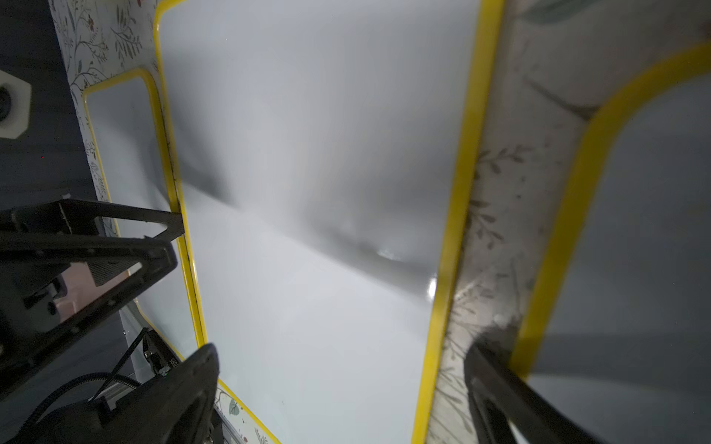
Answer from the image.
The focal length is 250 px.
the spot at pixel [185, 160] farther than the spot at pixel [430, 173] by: 4.1 inches
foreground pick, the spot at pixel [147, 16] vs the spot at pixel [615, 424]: The spot at pixel [615, 424]
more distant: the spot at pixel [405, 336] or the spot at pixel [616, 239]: The spot at pixel [405, 336]
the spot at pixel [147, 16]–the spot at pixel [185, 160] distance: 3.8 inches
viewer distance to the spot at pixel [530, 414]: 2.5 inches
